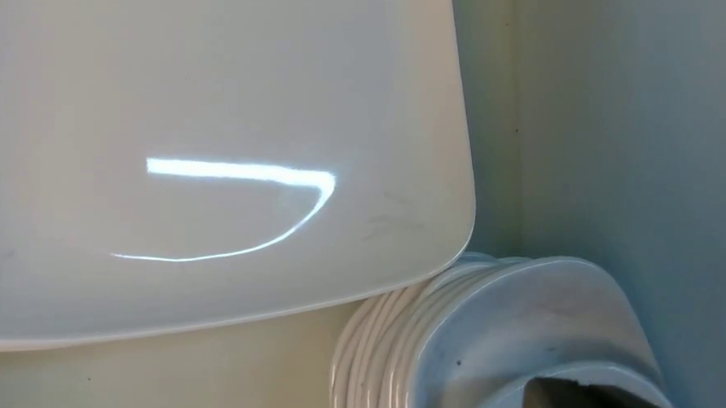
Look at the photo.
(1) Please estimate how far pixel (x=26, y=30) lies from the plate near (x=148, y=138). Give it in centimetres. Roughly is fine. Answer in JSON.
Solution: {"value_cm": 5}
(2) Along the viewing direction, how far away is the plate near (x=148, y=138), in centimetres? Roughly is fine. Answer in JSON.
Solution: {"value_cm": 27}
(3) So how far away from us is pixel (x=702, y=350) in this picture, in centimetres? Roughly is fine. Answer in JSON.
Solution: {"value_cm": 32}
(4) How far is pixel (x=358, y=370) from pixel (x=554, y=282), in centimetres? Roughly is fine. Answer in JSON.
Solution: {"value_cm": 8}
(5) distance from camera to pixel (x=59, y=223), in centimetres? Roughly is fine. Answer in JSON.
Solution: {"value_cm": 25}
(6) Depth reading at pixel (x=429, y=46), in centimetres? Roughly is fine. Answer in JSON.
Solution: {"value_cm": 32}
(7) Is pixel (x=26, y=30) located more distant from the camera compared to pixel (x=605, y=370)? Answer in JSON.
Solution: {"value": false}
